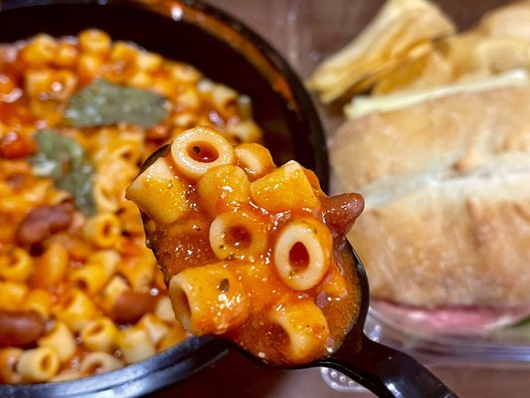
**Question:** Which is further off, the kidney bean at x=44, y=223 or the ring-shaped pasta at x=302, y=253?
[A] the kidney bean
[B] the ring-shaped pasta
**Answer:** A

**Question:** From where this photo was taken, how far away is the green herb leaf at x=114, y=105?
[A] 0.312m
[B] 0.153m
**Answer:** A

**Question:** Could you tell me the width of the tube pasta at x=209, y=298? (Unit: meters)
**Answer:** 0.013m.

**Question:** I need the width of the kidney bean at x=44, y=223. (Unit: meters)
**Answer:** 0.008m.

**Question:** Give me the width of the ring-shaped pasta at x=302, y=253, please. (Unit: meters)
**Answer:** 0.013m.

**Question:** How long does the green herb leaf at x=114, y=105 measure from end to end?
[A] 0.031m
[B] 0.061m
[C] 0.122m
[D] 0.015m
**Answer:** A

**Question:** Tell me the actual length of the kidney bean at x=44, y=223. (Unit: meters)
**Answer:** 0.017m.

